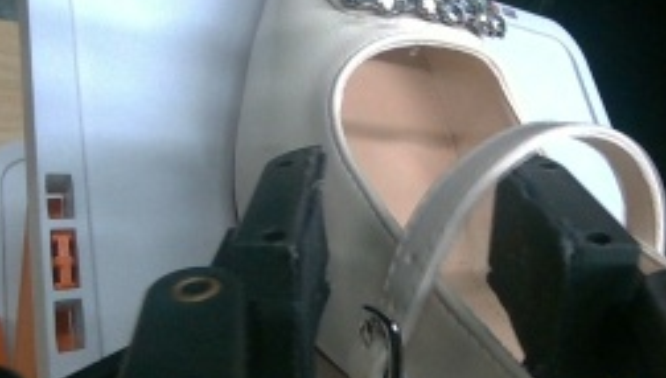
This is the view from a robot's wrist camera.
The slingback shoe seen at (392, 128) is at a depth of 6.4 inches.
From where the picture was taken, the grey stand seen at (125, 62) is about 5.4 inches away.
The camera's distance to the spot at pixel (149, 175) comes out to 5.1 inches.
